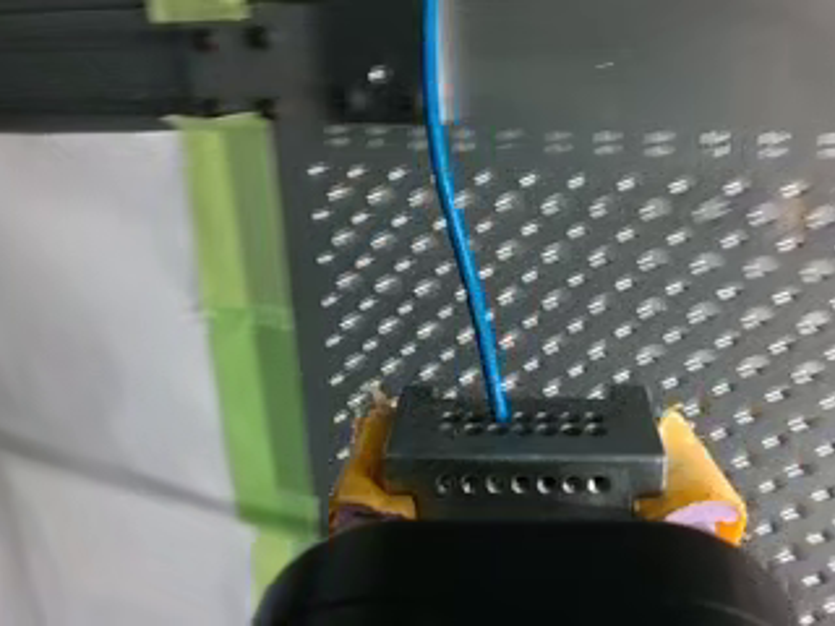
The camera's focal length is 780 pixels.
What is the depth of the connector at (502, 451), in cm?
11.3
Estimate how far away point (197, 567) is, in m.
0.46
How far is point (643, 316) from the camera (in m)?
0.32
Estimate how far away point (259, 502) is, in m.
0.42
